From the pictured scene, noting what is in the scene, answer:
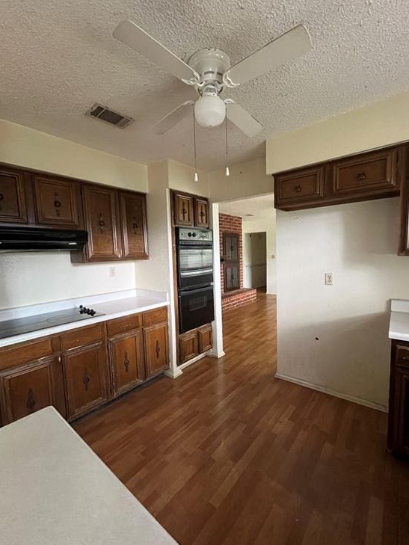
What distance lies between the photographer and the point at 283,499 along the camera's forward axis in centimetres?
147

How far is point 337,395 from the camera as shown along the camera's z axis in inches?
95.0

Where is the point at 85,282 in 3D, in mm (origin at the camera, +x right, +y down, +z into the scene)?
(-1295, 115, 2745)

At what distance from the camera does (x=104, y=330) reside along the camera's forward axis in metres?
2.32

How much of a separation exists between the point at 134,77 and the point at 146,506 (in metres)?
2.52

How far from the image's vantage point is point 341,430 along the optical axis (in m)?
1.98

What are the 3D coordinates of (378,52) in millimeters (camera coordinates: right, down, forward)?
(927, -1169, 1333)

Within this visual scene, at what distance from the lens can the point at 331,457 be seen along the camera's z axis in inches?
68.6

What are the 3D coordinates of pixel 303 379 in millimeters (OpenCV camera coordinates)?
(1056, 1136, 2644)

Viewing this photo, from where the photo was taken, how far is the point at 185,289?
3005mm

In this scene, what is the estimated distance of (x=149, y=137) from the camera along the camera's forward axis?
7.41ft

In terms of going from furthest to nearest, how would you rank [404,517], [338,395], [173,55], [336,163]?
[338,395], [336,163], [404,517], [173,55]

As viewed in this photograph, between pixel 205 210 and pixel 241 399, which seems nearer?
pixel 241 399

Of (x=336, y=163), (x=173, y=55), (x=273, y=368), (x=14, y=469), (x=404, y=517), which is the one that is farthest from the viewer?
(x=273, y=368)

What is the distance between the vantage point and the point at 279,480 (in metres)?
1.59

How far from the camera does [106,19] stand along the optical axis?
3.73ft

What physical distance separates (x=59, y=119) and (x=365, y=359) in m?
3.25

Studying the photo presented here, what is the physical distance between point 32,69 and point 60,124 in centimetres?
63

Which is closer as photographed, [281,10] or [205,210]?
[281,10]

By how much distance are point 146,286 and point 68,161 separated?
5.05 feet

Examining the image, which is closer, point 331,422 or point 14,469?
point 14,469

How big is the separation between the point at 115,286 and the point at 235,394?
182 centimetres

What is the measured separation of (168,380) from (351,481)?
1.89m
